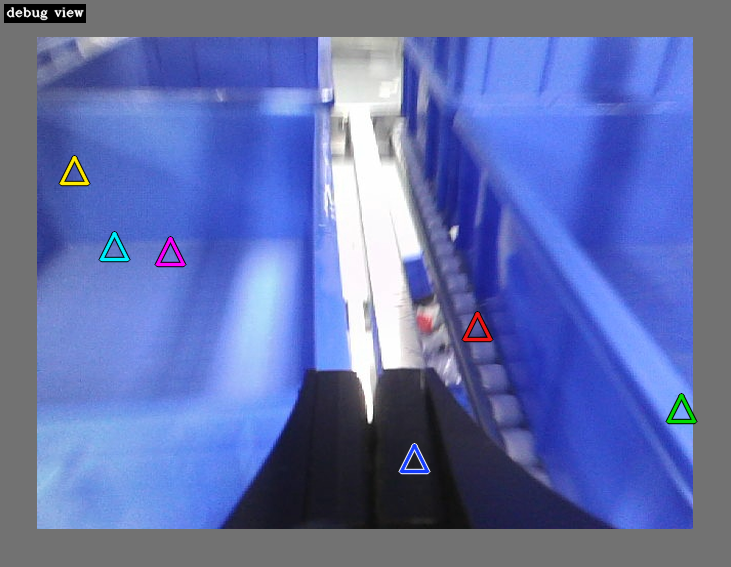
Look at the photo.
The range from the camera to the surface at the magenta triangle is 570 mm.
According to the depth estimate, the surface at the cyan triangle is 570 mm from the camera.
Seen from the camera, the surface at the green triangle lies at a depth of 191 mm.
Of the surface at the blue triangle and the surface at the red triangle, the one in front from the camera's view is the surface at the blue triangle.
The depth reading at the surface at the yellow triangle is 533 mm.
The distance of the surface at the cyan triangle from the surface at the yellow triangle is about 89 mm.
